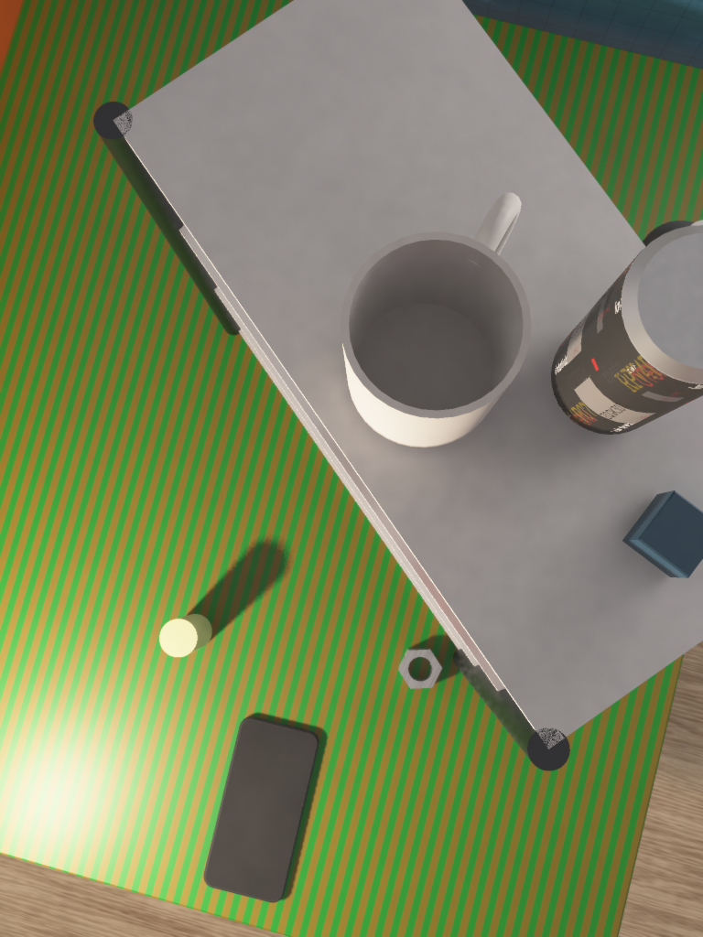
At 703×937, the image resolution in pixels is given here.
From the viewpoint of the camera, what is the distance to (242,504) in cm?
84.3

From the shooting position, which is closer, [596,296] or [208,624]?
[596,296]

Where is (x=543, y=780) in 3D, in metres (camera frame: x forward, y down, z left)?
(0.814, 0.265, -0.163)

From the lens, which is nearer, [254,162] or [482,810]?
[254,162]

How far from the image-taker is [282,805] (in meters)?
0.809

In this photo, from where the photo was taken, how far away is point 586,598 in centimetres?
43.3

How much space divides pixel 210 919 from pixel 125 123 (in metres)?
1.479

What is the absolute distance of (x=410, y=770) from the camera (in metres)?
0.818

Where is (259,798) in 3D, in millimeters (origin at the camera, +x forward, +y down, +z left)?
(810, 279, 78)

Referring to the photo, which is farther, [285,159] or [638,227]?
[638,227]

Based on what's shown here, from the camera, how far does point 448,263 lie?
1.249ft

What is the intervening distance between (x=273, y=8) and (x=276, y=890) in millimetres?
785

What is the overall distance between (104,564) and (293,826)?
0.909ft

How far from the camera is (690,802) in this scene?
5.275 ft

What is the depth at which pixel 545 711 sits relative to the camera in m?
0.428

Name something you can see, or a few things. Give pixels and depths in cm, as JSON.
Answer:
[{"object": "cube", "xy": [669, 534], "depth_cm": 40.8}, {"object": "can", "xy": [638, 341], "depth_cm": 31.1}]

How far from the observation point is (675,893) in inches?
62.77

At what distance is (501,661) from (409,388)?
130 mm
